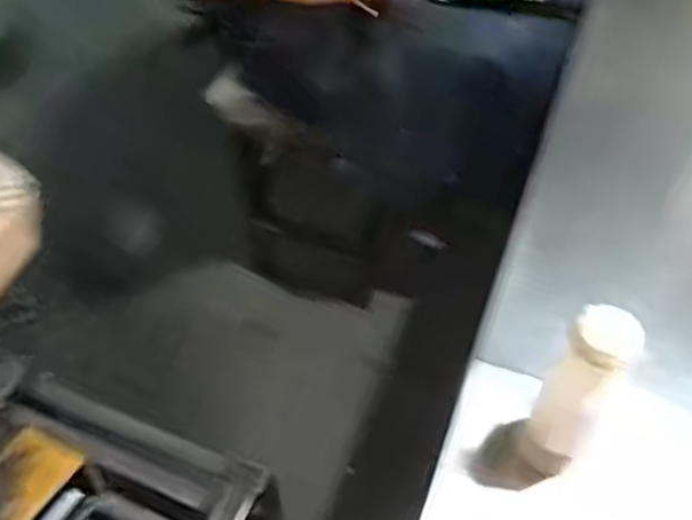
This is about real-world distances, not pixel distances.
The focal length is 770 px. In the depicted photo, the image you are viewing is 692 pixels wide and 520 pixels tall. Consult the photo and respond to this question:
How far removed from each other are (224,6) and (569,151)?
61.1cm

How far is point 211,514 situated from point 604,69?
2.565 feet

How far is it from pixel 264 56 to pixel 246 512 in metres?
0.716

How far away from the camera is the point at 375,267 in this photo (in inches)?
57.13

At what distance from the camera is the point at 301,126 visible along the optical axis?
138.4 cm

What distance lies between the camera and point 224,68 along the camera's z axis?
1.278m

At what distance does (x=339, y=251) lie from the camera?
145.7 cm

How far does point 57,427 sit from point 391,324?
594 mm

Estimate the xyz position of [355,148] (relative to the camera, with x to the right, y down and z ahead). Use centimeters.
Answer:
(1.7, -20.4, 141.3)

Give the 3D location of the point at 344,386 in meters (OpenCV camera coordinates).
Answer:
(-0.002, 0.236, 1.447)

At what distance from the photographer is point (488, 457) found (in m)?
0.668

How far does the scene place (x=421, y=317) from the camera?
1432 millimetres

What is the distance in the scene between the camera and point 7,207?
74.4 centimetres

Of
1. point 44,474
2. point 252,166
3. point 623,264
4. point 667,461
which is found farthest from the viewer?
point 252,166

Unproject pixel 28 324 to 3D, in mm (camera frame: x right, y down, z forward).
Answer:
(-613, 125, 1529)

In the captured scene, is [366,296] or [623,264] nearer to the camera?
[623,264]

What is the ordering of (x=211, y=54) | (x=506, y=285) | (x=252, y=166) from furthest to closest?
(x=252, y=166)
(x=211, y=54)
(x=506, y=285)

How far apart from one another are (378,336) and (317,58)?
512 millimetres

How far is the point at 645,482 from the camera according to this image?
26.16 inches

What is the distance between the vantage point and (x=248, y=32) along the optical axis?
1.255m

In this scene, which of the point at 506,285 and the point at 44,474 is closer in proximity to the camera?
the point at 506,285

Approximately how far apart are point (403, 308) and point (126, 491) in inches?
22.83

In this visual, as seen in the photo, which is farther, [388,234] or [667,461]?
[388,234]
